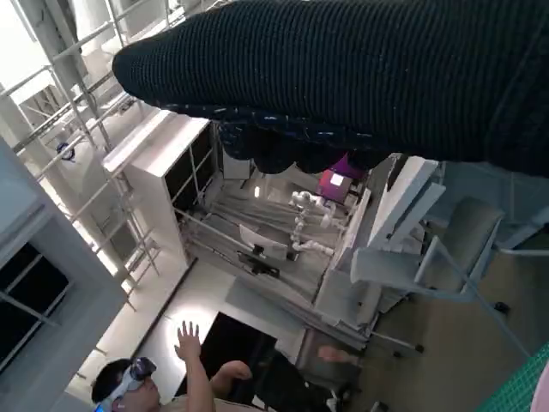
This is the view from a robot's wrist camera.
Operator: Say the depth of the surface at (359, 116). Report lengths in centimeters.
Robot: 7.1
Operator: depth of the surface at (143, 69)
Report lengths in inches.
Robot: 3.4
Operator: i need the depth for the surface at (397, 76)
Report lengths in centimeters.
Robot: 6.5
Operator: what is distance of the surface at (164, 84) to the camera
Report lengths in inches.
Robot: 3.3
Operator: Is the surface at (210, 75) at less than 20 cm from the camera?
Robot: Yes
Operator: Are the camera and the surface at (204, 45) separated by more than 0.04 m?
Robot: Yes
